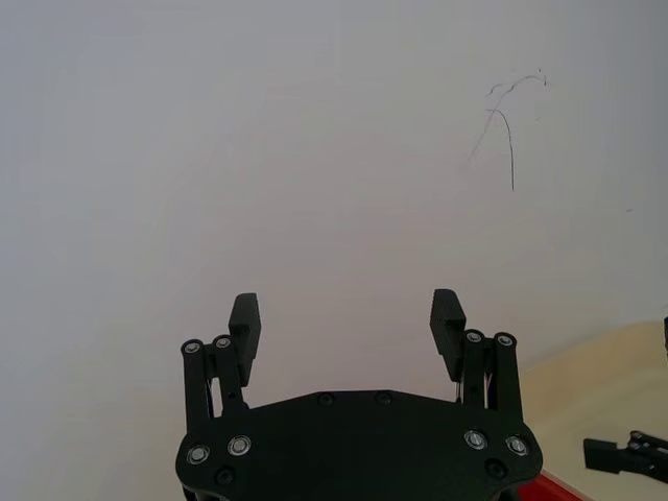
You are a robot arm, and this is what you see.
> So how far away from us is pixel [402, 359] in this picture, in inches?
19.4 in.
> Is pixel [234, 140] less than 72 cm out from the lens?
Yep.
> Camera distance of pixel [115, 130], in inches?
14.0 in.
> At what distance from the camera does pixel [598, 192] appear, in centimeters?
61.2 cm.
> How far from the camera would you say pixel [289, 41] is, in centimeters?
40.5 cm.
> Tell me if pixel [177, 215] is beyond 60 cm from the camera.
Nope.
